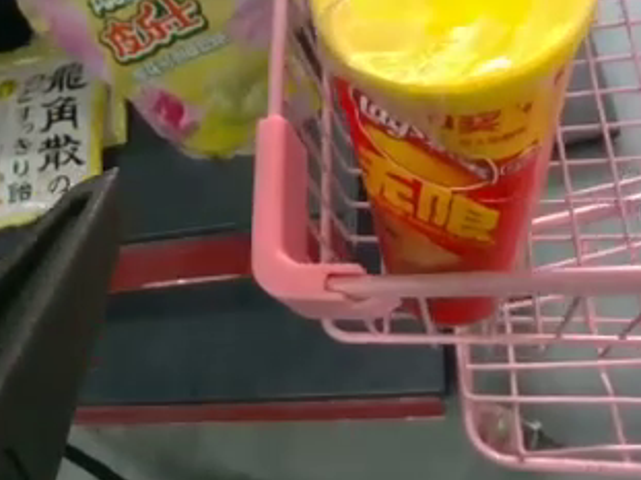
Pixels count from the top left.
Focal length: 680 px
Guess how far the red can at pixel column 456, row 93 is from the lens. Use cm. 14.9 centimetres.
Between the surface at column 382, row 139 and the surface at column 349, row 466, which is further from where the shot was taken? The surface at column 349, row 466.
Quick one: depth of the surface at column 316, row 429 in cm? 95.6 centimetres.
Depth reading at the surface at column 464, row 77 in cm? 14.6 centimetres.
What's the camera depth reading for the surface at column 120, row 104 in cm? 60.2 centimetres.
